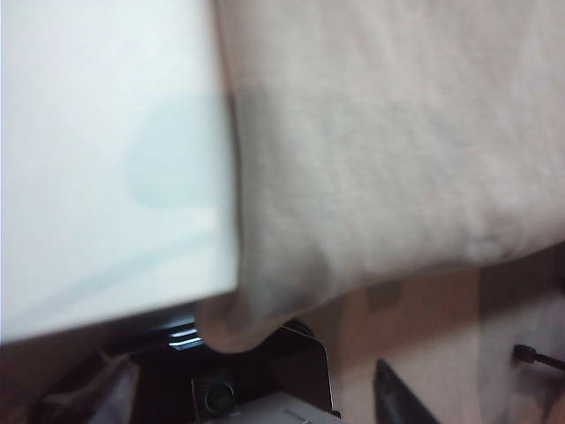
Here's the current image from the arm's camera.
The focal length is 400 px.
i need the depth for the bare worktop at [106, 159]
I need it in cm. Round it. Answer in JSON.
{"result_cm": 8}

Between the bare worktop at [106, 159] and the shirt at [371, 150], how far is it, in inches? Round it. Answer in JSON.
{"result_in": 3}

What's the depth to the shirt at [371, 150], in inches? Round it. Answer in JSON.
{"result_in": 5}

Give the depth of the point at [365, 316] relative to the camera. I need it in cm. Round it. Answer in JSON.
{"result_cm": 97}

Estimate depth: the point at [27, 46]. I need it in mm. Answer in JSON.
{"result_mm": 77}

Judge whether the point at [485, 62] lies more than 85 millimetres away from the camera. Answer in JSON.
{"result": true}

